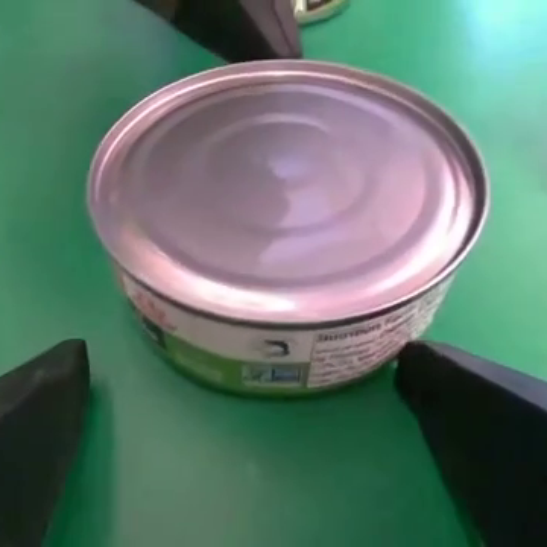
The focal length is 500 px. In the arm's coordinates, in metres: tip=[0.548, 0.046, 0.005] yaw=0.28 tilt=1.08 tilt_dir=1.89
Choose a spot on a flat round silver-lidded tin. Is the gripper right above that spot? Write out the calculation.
Flat round silver-lidded tin: at (287, 213)
Spot straight below the gripper: (251, 359)
Error right in the image ≈ 0.008 m
Error up in the image ≈ 0.012 m
Image right, in the arm's axes = (cos(yaw), sin(yaw)) = (cos(0.28), sin(0.28)) = (0.961, 0.276)
Image up, in the arm's axes = (-sin(yaw), cos(yaw)) = (-0.276, 0.961)
Move = error right * image right + error up * image up = 0.008 * (0.961, 0.276) + 0.012 * (-0.276, 0.961) = (0.004, 0.014) m
New position = tip + move = (0.548, 0.046) + (0.004, 0.014) = (0.552, 0.060) m
Length of the move = sqrt(0.004^2 + 0.014^2) = 0.015 m
Lined up (within 0.02 m)? 0.015 < 0.02, so yes
